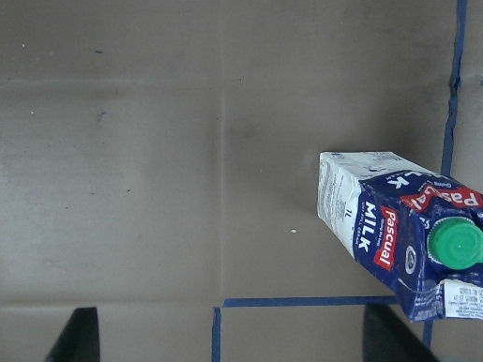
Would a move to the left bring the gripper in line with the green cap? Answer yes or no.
no
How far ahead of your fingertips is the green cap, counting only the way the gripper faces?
105 mm
